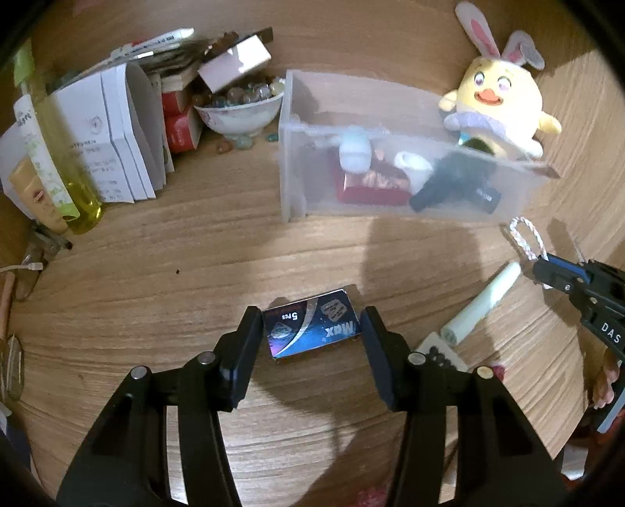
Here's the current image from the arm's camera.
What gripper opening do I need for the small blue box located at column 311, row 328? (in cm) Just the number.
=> 2.7
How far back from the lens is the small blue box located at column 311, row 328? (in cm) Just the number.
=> 11.9
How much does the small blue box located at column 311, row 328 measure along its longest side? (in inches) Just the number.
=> 1.9
